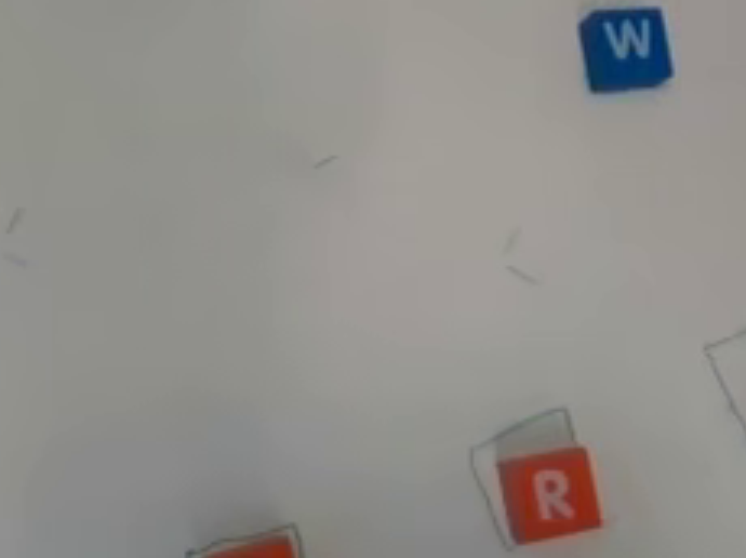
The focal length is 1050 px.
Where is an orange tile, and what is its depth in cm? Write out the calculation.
Position in the image: (546, 481)
Opposite edges: (508, 504), (594, 486)
Apparent size = sqrt((594 - 508)^2 + (504 - 486)^2) = 88 px
Real size: about 3.2 cm
Depth = focal length * real size / apparent size = 1050 * 3.2 / 88 = 38.2 cm
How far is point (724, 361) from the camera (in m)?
0.412
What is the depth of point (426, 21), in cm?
41.1
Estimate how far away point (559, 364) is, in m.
0.398
